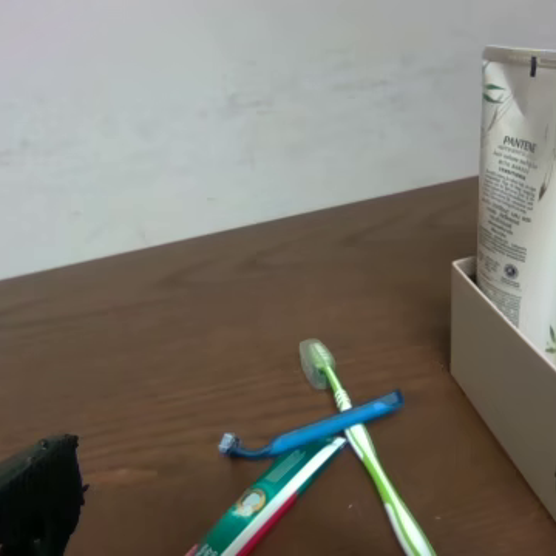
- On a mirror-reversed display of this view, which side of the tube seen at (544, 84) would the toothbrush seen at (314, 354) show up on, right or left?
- right
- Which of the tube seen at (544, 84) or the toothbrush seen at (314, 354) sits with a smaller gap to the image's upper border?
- the tube
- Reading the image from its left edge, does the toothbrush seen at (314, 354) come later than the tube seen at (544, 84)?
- no
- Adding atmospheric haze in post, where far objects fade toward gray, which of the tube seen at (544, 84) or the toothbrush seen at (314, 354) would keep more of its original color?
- the tube
